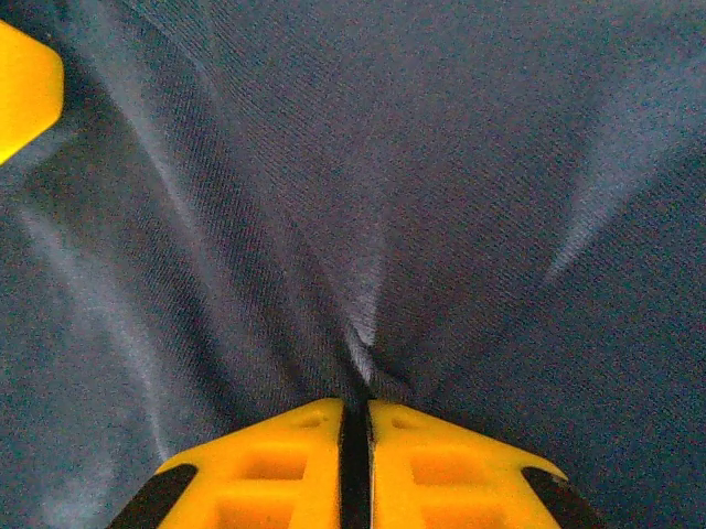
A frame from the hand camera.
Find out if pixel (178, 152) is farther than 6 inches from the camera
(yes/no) no
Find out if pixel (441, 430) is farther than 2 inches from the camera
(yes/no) yes
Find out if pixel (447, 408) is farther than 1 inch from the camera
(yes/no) yes
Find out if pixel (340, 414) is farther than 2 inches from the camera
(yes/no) yes
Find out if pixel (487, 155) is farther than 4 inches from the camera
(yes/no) no
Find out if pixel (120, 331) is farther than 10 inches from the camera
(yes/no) no
